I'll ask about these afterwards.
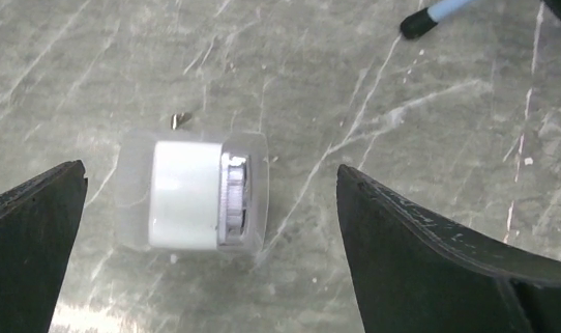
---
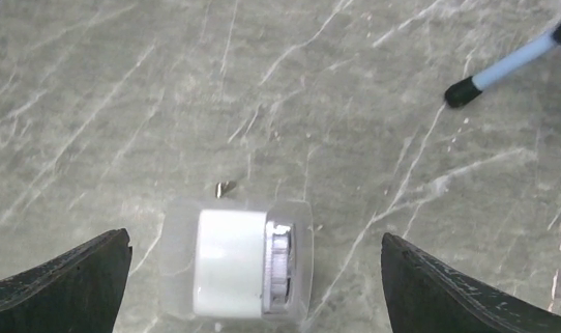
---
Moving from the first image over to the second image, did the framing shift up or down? up
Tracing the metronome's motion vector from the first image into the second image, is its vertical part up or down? down
